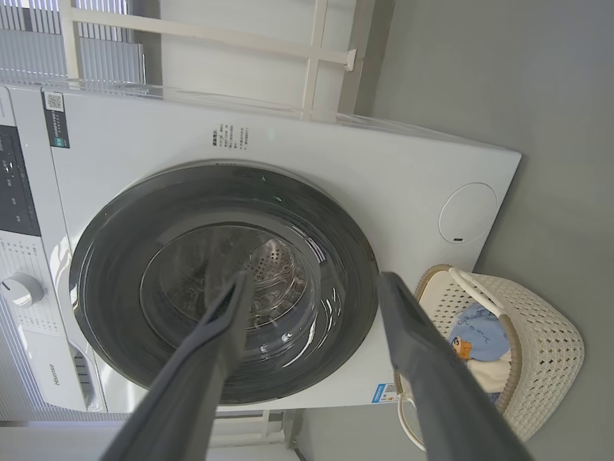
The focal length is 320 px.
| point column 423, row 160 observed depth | 46.5cm. |
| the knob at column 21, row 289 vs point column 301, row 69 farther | Point column 301, row 69. |
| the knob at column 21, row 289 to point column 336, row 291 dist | 47.4cm. |
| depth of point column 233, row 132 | 40.7cm. |
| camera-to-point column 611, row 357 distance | 35.9cm. |
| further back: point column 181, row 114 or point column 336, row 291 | Point column 336, row 291. |
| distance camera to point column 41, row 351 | 51.8cm. |
